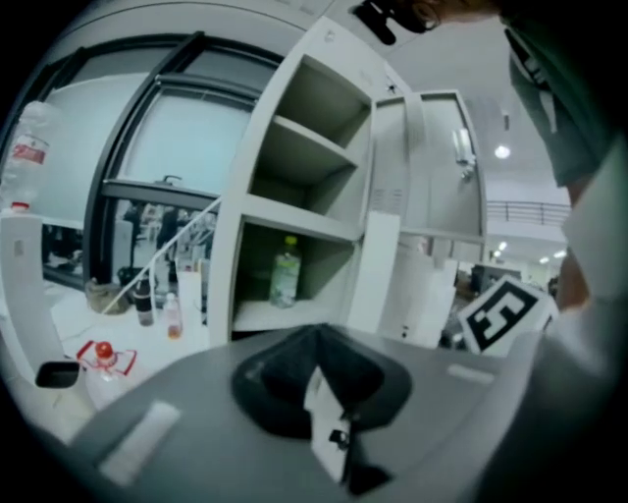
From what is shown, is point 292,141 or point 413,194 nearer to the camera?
point 413,194

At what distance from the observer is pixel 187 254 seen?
0.719 meters

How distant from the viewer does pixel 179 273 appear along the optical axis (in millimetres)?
538

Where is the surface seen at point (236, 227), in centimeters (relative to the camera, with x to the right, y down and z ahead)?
(-11.1, -3.5, 19.5)

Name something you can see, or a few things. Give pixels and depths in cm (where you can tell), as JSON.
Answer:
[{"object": "locker bank", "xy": [295, 207]}, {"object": "door", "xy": [444, 167]}, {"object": "green label", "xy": [286, 270], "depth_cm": 35.8}]

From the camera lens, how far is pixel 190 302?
0.543m

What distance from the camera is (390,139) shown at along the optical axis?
1.001ft

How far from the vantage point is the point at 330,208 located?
47.2cm

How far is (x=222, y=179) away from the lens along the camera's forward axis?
77.4 centimetres

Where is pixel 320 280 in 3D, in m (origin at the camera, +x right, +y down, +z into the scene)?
(0.018, 0.087, 0.439)

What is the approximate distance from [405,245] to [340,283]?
26.0cm

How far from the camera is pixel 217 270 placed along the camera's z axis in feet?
0.621

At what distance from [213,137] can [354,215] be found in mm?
1047

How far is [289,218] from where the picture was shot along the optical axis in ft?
0.759

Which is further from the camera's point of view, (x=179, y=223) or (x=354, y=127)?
(x=179, y=223)

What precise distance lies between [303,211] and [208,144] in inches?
39.33

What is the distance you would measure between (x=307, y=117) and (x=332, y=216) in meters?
0.426

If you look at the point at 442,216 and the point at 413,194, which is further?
the point at 413,194
